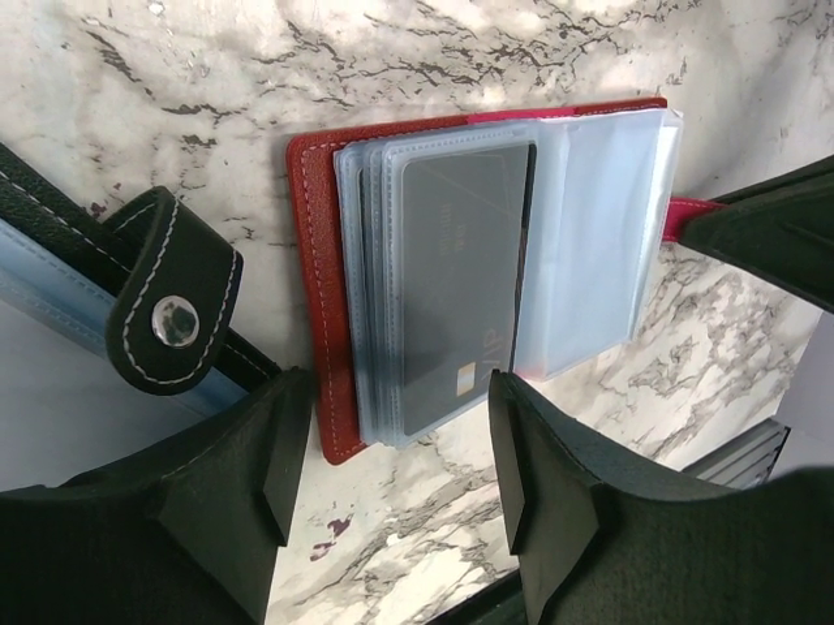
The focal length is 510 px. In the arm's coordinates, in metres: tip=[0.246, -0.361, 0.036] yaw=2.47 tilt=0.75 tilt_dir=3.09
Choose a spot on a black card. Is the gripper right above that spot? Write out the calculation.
Black card: at (461, 198)
Spot straight below the gripper: (393, 380)
Gap right in the image: about 0.024 m
Gap up in the image: about 0.050 m
Image right, in the arm's axes = (cos(yaw), sin(yaw)) = (cos(2.47), sin(2.47)) = (-0.783, 0.622)
Image up, in the arm's axes = (-sin(yaw), cos(yaw)) = (-0.622, -0.783)
Move = gap right * image right + gap up * image up = 0.024 * (-0.783, 0.622) + 0.050 * (-0.622, -0.783) = (-0.050, -0.024) m
Goal = tip + move = (0.246, -0.361) + (-0.050, -0.024) = (0.196, -0.385) m
Length of the move = sqrt((-0.050)^2 + (-0.024)^2) = 0.055 m
Lined up (within 0.02 m)? 0.055 >= 0.02, so no
